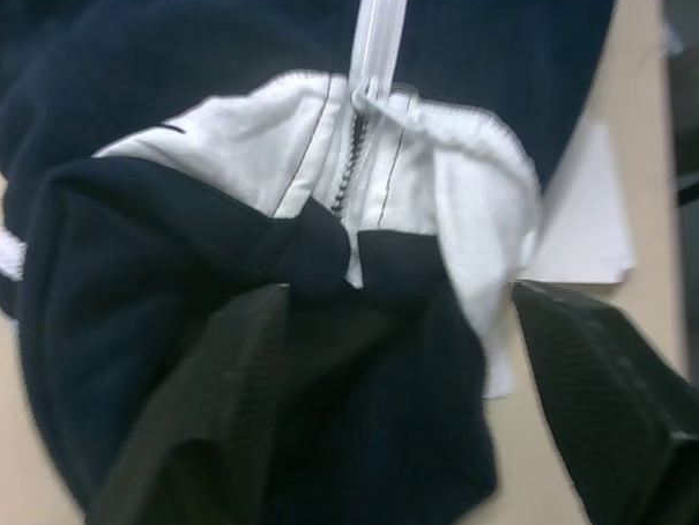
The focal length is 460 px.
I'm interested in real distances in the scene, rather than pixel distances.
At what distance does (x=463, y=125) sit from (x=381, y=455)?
12.0cm

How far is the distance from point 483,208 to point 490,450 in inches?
3.38

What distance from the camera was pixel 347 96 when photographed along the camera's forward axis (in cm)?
16.4

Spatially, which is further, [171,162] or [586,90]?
[586,90]

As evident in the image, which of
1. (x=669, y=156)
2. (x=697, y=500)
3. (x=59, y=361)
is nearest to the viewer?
(x=697, y=500)

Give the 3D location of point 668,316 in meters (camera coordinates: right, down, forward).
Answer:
(0.137, 0.023, 0.192)

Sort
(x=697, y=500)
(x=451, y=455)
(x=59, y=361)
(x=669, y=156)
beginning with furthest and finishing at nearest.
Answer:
(x=669, y=156), (x=451, y=455), (x=59, y=361), (x=697, y=500)

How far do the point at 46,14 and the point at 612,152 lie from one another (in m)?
0.249

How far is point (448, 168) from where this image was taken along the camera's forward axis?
162mm

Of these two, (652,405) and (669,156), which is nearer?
(652,405)

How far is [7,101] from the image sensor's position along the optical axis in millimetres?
150

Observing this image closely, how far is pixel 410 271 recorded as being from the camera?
0.159m

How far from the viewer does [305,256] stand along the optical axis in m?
0.149

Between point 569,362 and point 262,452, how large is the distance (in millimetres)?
53

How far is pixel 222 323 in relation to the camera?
7.9 cm

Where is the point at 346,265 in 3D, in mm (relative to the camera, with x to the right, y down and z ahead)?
(-1, 1, 157)

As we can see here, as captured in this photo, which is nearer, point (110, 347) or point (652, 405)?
point (652, 405)

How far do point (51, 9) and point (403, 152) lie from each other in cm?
13.9

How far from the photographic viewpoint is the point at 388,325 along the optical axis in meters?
0.162

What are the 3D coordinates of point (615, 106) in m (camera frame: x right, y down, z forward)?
(0.136, -0.080, 0.230)

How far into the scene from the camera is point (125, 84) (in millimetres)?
148

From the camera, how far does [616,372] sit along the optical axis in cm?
6.5

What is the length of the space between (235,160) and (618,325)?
11.2 cm
